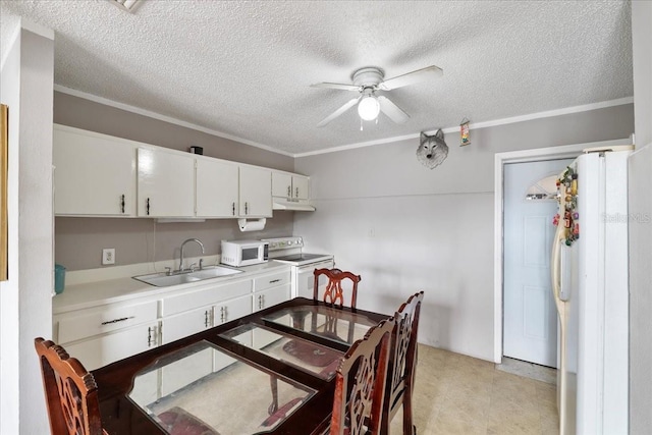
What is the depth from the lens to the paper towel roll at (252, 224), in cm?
334.1
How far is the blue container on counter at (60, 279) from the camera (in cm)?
189.4
